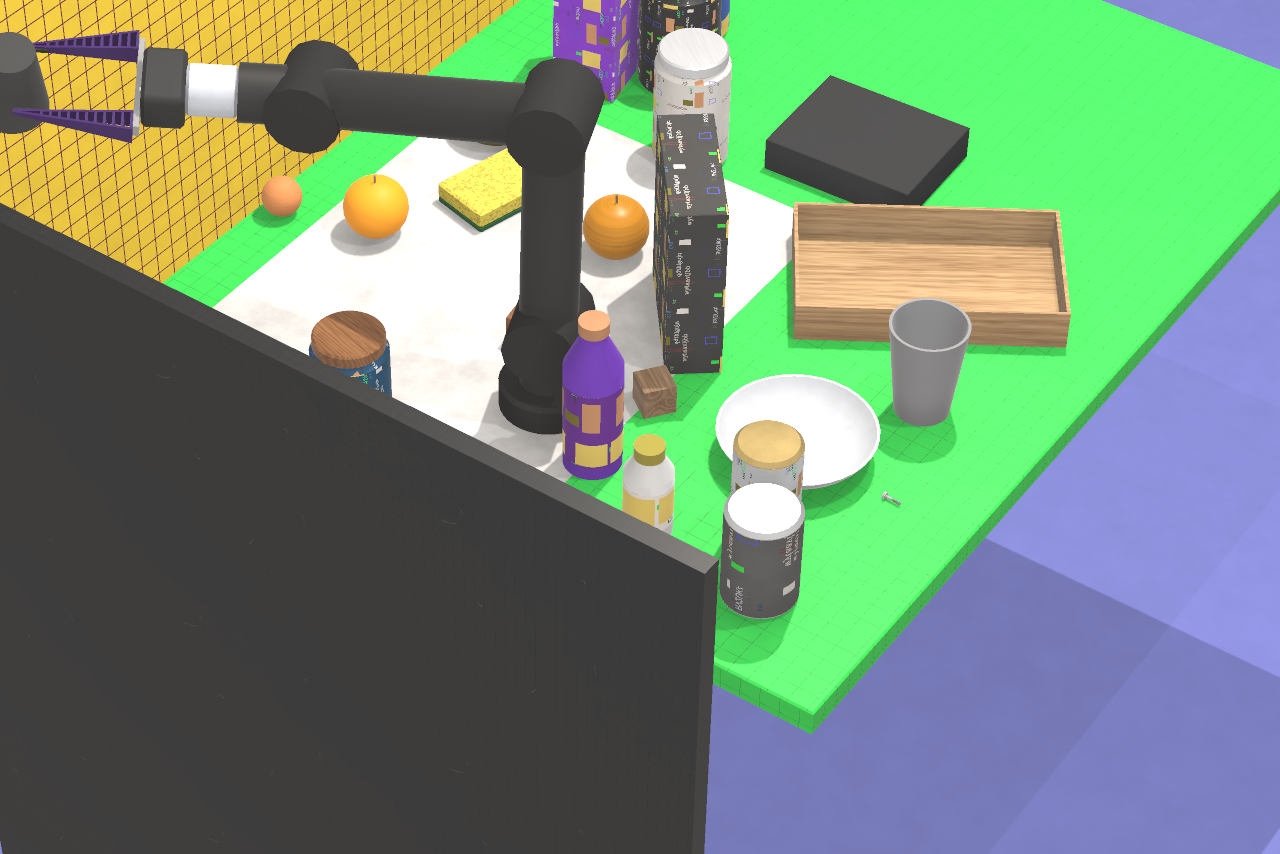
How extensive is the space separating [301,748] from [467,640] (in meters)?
0.33

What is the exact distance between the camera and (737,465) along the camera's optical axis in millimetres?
2966

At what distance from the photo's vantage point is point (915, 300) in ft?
10.30

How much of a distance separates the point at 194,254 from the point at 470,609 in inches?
45.11

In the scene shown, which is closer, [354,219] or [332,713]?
[332,713]

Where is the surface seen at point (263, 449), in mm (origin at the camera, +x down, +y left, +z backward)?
(19, 324, -2772)

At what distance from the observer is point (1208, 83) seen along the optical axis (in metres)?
3.59

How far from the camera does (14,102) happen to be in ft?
9.94

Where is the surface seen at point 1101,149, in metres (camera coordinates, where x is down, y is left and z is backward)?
(-0.301, -0.501, -3.500)

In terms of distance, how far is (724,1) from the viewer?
3.60 meters

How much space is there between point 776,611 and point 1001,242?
60.5 centimetres

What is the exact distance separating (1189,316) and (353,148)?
1.66m

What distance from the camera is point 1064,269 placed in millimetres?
3279

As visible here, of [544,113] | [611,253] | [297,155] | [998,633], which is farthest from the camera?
[998,633]

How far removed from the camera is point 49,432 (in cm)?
296.2

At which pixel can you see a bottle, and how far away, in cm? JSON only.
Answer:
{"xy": [649, 483], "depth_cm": 298.7}

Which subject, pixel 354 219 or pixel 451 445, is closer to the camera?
pixel 451 445

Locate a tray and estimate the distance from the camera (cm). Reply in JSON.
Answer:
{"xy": [929, 261], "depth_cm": 334.9}

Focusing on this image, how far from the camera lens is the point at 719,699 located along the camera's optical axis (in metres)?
4.13
